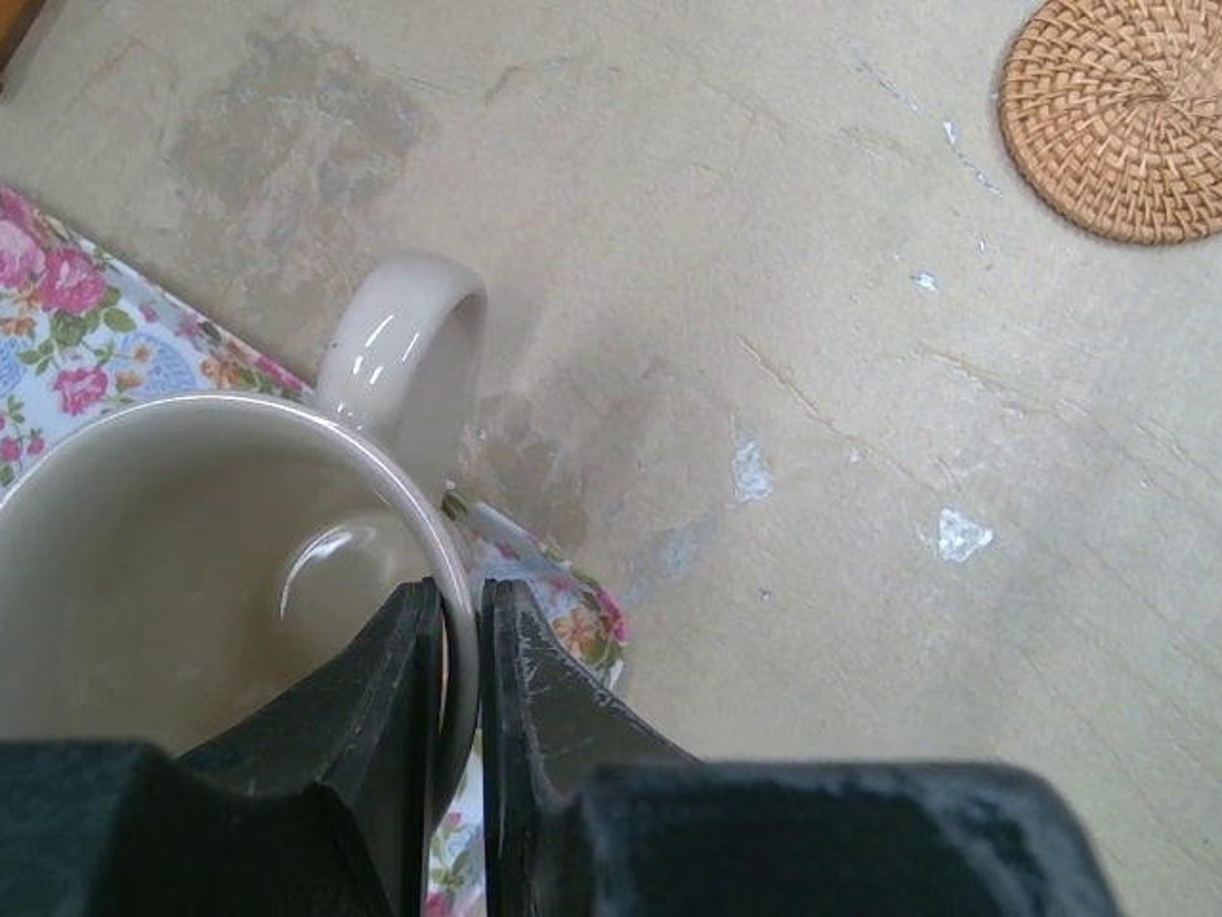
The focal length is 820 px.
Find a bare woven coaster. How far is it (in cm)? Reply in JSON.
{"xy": [1154, 94], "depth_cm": 26.9}
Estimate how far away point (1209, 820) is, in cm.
24.8
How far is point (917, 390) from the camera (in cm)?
26.9
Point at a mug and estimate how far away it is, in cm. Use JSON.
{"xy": [191, 554], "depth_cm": 17.6}
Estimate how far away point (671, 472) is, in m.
0.272
